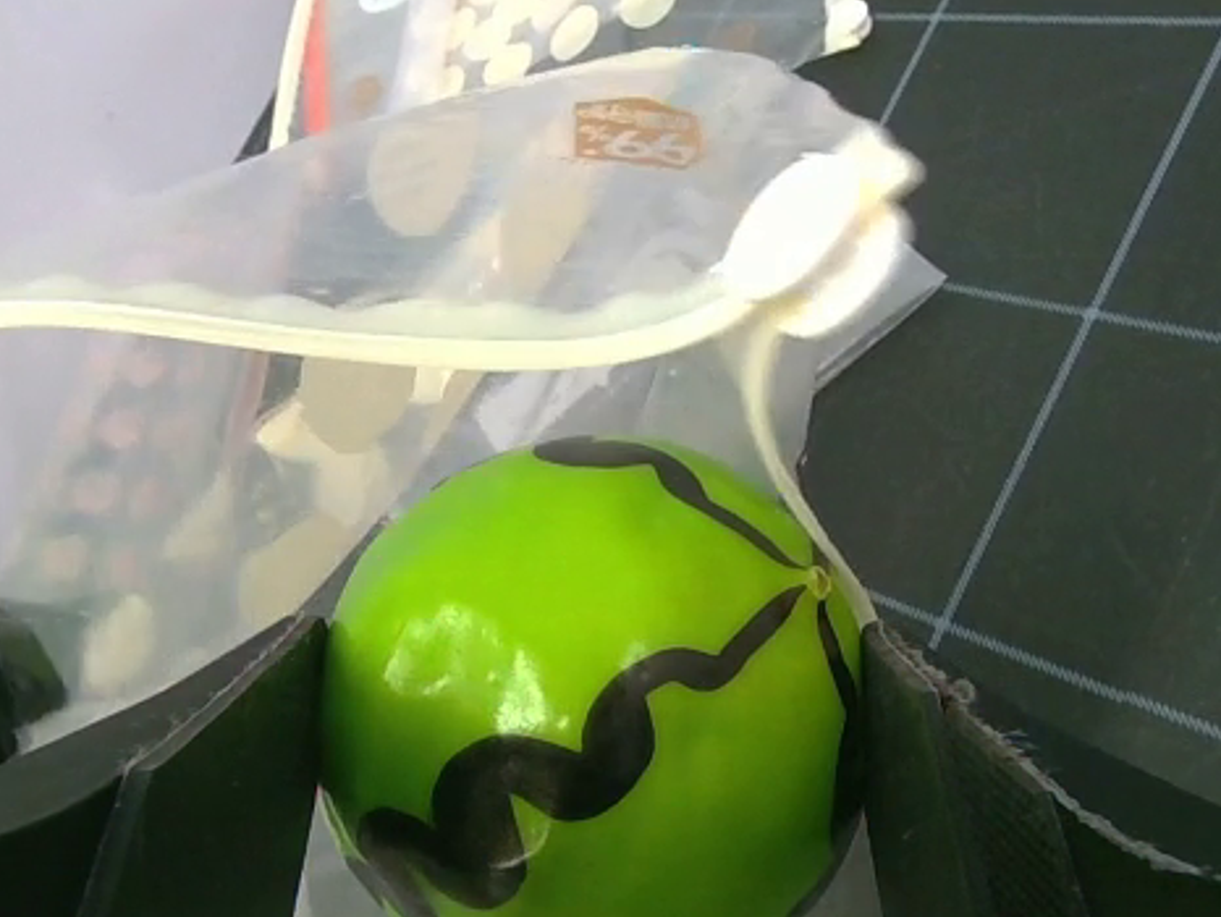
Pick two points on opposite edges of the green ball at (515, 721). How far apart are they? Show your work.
Real size ≈ 6.6 cm
Endpoints: (326, 721), (855, 721)
Size in the image = 855 - 326 = 529 px
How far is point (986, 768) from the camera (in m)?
0.10
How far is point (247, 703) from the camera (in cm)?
11.0
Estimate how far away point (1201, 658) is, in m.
0.27
